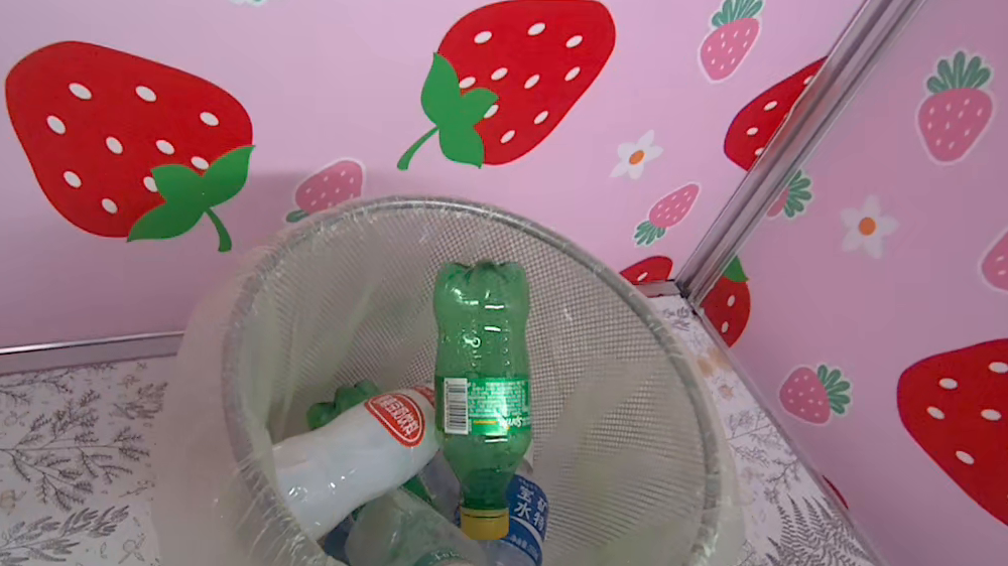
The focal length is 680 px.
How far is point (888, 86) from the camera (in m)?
0.708
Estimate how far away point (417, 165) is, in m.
0.650
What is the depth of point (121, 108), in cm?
51.1
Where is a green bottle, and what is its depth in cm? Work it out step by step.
Position in the image: (482, 390)
Opposite edges: (436, 401), (529, 400)
Size in the image = sqrt((529 - 436)**2 + (401 - 400)**2) = 93 px
Actual size ~ 5.8 cm
Distance from the camera = focal length * actual size / size in the image = 680 * 5.8 / 93 = 42.4 cm
